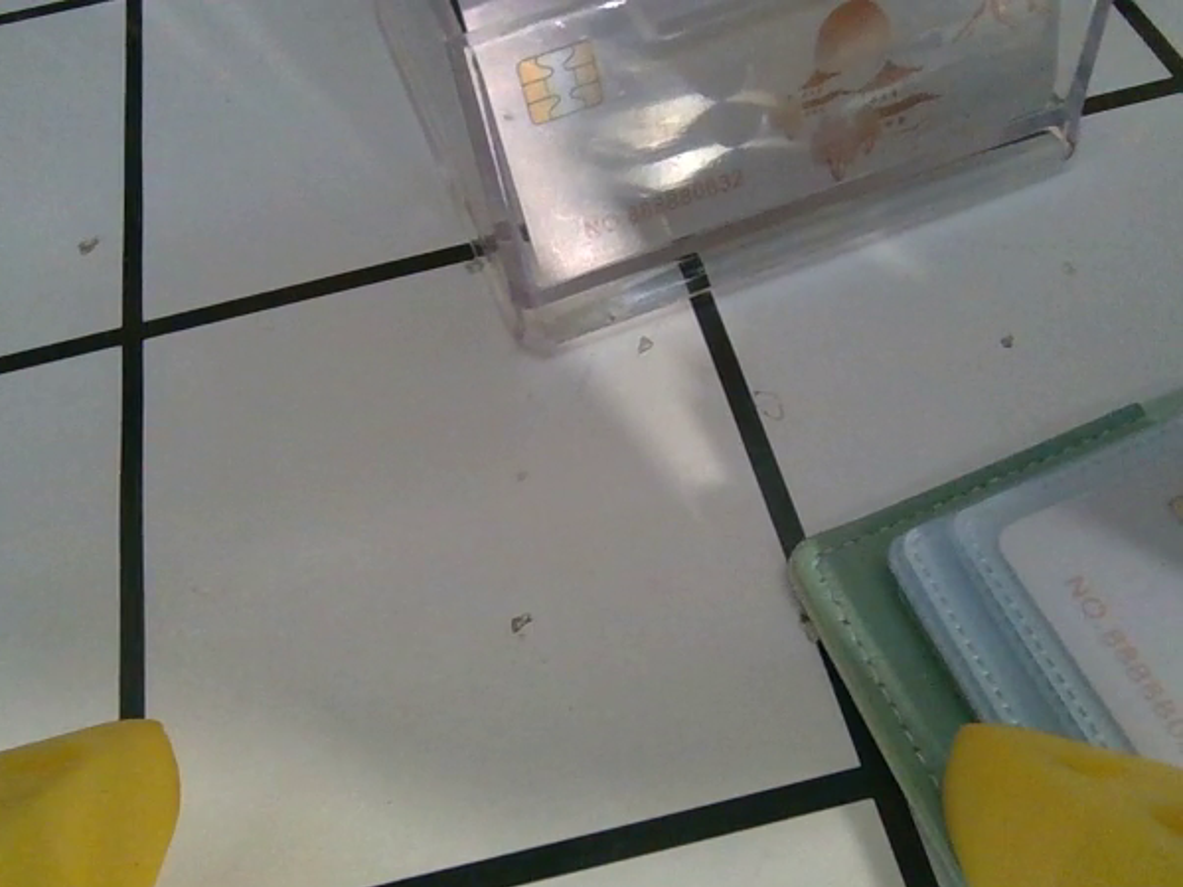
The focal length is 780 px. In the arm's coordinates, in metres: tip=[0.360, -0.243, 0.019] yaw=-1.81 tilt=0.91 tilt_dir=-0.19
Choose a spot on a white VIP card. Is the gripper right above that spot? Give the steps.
White VIP card: at (1097, 558)
Spot straight below the gripper: (563, 771)
Offset right in the picture ≈ 0.069 m
Offset up in the picture ≈ 0.024 m
Picture right, in the arm's axes = (cos(yaw), sin(yaw)) = (cos(-1.81), sin(-1.81)) = (-0.237, -0.972)
Picture up, in the arm's axes = (-sin(yaw), cos(yaw)) = (0.972, -0.237)
Move = offset right × picture right + offset up × picture up = 0.069 × (-0.237, -0.972) + 0.024 × (0.972, -0.237) = (0.007, -0.073) m
New position = tip + move = (0.360, -0.243) + (0.007, -0.073) = (0.367, -0.316) m
Distance to move = √(0.007² + (-0.073)²) = 0.073 m
Lined up (within 0.02 m)? 0.073 ≥ 0.02, so no
